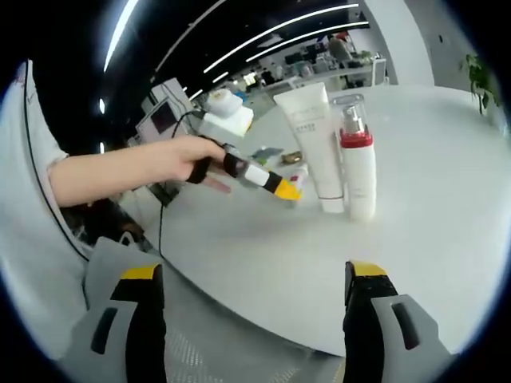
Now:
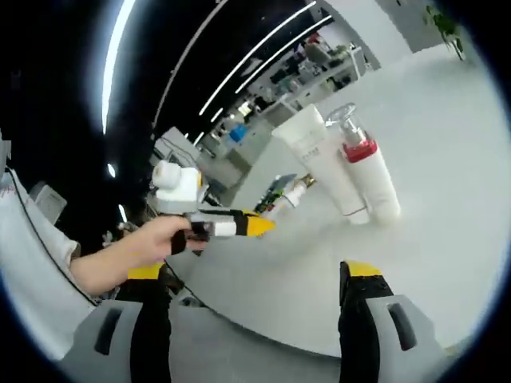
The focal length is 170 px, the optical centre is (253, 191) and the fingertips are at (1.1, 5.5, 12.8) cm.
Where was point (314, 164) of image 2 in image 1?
[307, 139]
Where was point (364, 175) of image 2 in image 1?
[352, 164]
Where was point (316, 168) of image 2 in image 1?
[307, 143]
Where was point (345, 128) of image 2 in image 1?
[347, 114]
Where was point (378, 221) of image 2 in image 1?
[351, 215]
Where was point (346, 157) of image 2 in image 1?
[340, 141]
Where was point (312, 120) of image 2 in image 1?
[317, 97]
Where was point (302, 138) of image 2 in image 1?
[302, 110]
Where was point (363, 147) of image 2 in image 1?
[359, 137]
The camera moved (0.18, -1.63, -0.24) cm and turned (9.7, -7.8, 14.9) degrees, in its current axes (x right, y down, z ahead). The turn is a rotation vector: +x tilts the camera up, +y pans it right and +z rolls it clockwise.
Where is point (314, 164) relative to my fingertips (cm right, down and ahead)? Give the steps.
Same point in image 1: (307, 139)
Lens distortion: too large to triangulate
Estimated depth ≈ 18.9 cm
Right of the camera ≈ 7.3 cm
Down from the camera ≈ -3.2 cm
Offset = (right, down, depth) − fingertips = (7.3, -3.2, 18.9) − (1.1, 5.5, 12.8) = (6.2, -8.7, 6.1) cm
Is that point where the fingertips would close? no
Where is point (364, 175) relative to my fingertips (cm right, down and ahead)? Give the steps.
Same point in image 1: (352, 164)
Lens distortion: too large to triangulate
Estimated depth ≈ 15.1 cm
Right of the camera ≈ 11.8 cm
Down from the camera ≈ -1.8 cm
Offset = (right, down, depth) − fingertips = (11.8, -1.8, 15.1) − (1.1, 5.5, 12.8) = (10.7, -7.3, 2.3) cm
Is that point where the fingertips would close? no
